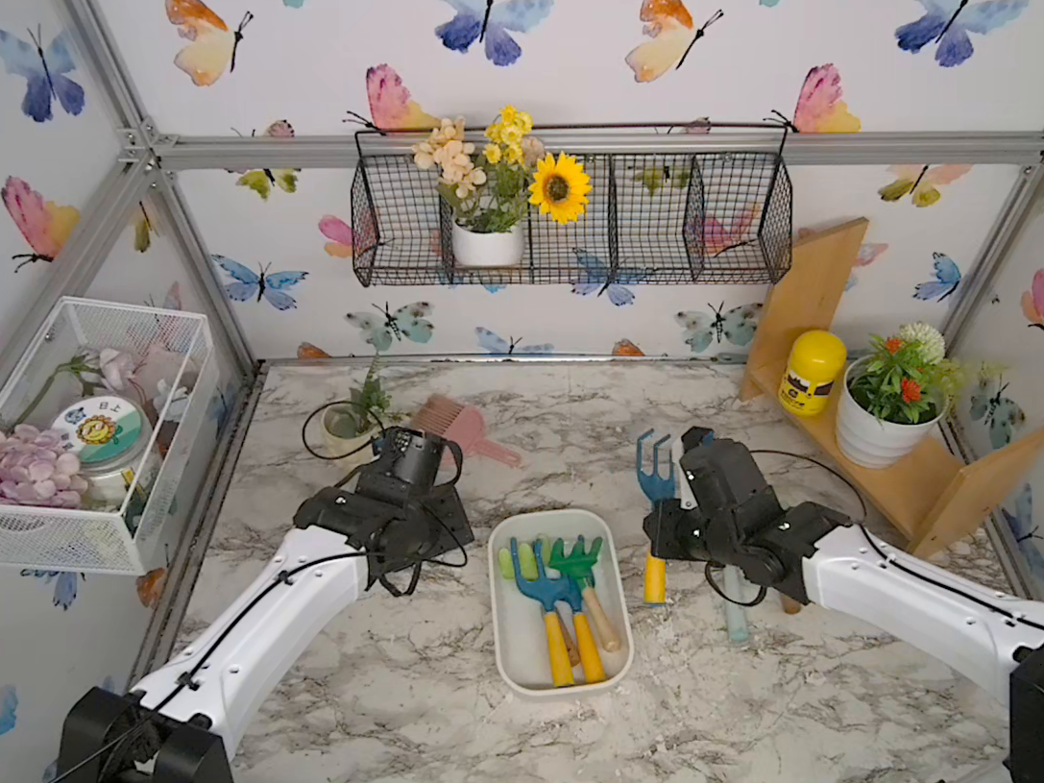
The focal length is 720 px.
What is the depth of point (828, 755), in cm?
83.8
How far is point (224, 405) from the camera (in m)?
1.221
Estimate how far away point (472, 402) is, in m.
1.182
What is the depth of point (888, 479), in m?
0.994
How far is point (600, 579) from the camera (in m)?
0.973
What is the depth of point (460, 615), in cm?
95.0
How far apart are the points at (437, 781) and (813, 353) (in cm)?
72.7
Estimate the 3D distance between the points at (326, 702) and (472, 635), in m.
0.191
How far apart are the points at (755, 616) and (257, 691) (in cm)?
65.8
